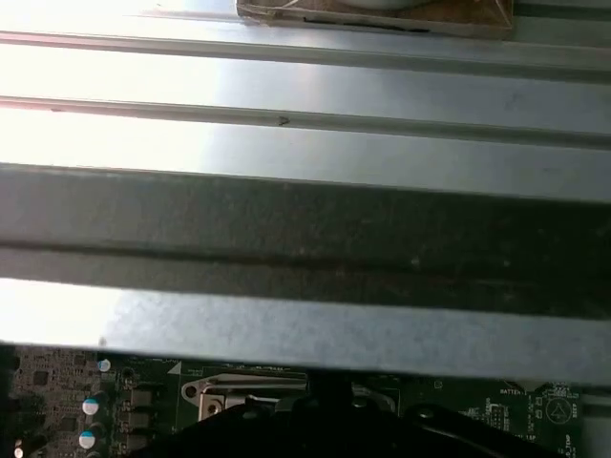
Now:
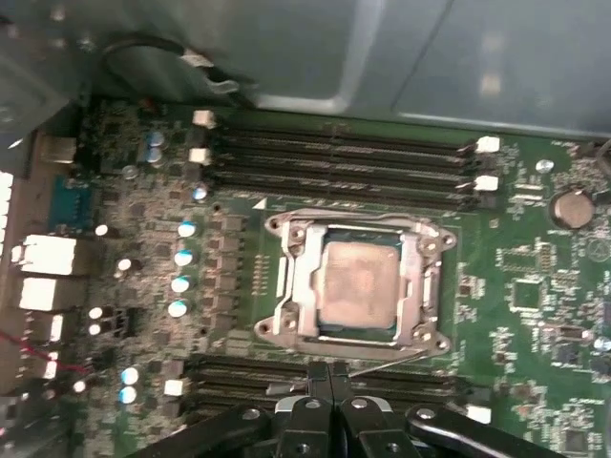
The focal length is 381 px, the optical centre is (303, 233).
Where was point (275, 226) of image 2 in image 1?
[191, 395]
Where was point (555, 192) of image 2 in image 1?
hidden
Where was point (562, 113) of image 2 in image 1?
hidden
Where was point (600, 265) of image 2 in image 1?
[560, 428]
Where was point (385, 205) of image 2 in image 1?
hidden
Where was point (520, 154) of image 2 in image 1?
hidden
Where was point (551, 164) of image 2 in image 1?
hidden
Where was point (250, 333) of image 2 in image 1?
out of view
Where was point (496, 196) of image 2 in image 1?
hidden
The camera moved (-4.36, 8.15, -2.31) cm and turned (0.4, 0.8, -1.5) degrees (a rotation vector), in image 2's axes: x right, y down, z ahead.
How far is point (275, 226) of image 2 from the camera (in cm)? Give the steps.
Same point in image 1: (191, 395)
Lens distortion: small
Without the rotation = (191, 395) rotated by (-0.4, -0.8, 1.5) degrees = (181, 396)
Parallax in y = 396 - 226 = 170 px
Pixels from centre = 396 - 233 = 163 px
Depth = (focal length * move down - pixels from centre * move ahead) / parallax = (381 * 8.15 - 163 * (-2.31)) / 170 = (3105.15 - (-376.53)) / 170 = 3481.68 / 170 = 20.5 cm
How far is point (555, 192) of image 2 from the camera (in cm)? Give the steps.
Same point in image 1: hidden, so can't triangulate
Depth by eye: about 20.8 cm
